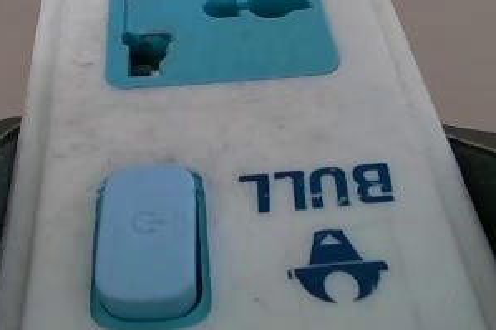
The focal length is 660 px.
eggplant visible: false
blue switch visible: true
